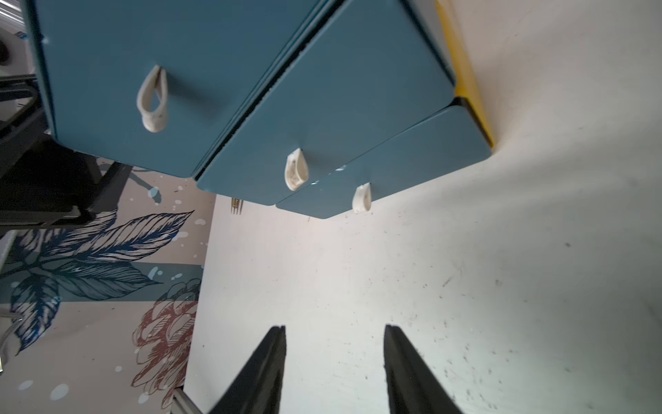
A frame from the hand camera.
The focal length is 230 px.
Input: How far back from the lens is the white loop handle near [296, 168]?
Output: 142 mm.
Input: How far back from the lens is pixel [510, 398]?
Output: 136 mm.
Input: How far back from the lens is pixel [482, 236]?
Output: 164 mm.
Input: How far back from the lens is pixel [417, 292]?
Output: 189 mm.
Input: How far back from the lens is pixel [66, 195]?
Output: 174 mm.
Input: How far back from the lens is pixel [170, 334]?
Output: 585 mm.
